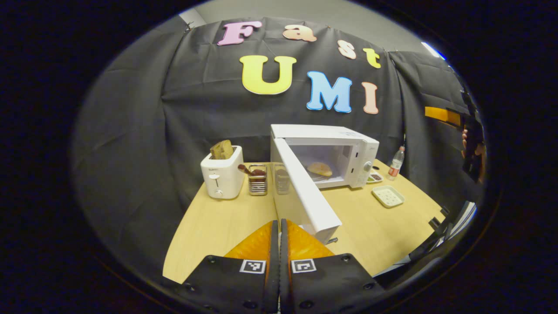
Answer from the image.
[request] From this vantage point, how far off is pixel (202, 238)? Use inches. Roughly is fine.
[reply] Roughly 12 inches.
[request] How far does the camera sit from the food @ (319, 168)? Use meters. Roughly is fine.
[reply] The camera is 0.64 meters from the food @ (319, 168).
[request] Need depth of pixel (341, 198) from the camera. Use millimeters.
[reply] Somewhere near 524 millimeters.
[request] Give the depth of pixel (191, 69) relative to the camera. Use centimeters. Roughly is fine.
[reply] I'd say 53 centimeters.
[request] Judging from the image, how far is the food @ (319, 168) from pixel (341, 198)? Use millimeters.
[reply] About 193 millimeters, straight-line.
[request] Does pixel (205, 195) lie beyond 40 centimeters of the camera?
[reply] Yes
